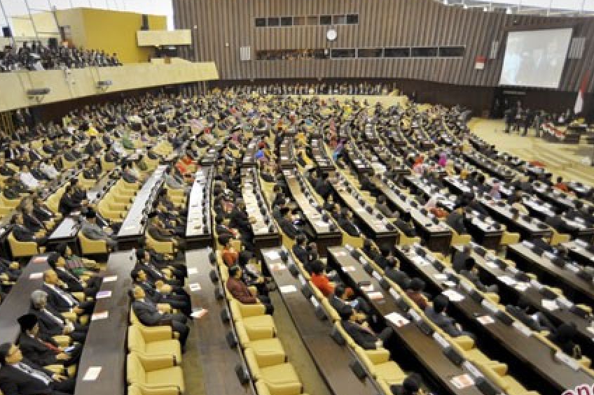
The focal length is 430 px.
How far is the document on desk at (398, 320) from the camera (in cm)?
555.9
